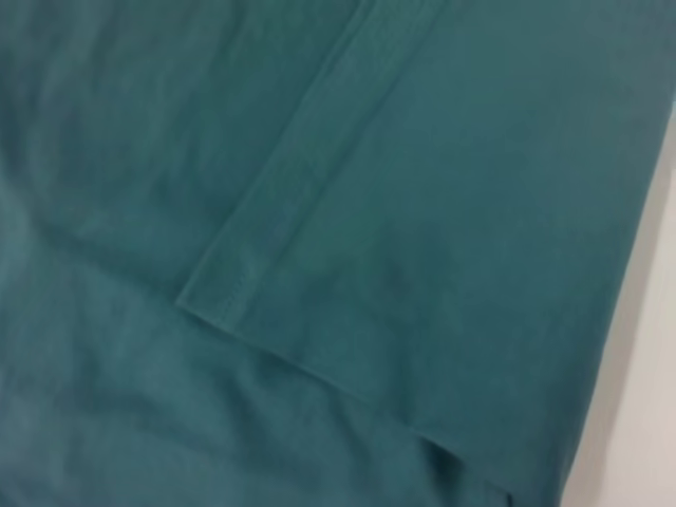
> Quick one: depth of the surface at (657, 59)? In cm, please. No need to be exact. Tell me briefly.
The estimated depth of the surface at (657, 59) from the camera is 21 cm.
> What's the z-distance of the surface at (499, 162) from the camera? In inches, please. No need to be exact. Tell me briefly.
Relative to the camera, the surface at (499, 162) sits at a depth of 8 in.
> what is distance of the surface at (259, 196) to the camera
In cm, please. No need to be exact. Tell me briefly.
The z-distance from the camera to the surface at (259, 196) is 21 cm.
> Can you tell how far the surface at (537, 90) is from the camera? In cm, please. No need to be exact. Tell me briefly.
The estimated depth of the surface at (537, 90) from the camera is 21 cm.
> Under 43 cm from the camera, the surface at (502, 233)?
Yes.
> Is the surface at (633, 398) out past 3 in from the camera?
Yes.
